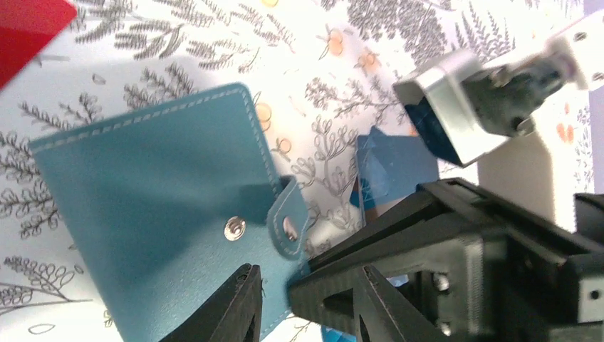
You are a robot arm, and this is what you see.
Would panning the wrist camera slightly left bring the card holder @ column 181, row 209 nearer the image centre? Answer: yes
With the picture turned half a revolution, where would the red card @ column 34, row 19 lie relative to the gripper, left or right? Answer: right
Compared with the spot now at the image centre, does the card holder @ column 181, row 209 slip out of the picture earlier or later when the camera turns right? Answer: earlier
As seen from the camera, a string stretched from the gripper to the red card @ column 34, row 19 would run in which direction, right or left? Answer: left
